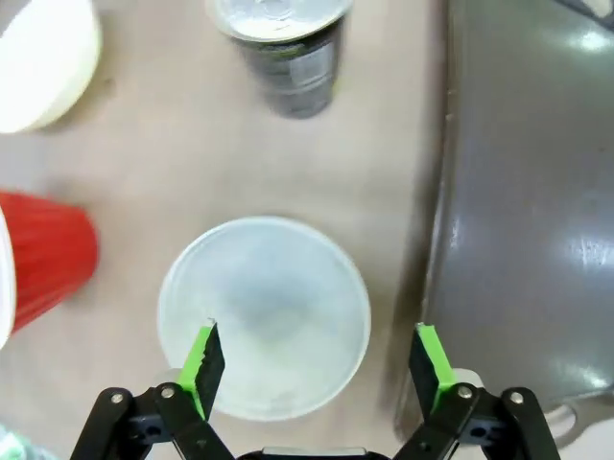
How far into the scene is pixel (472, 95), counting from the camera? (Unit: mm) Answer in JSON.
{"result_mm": 206}
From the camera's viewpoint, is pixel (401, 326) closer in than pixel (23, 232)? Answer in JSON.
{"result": false}
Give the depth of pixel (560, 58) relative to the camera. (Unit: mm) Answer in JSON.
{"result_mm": 200}
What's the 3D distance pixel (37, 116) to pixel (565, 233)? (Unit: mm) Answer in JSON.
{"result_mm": 380}
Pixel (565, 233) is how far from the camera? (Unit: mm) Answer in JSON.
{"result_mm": 212}
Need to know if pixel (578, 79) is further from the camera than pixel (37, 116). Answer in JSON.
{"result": true}
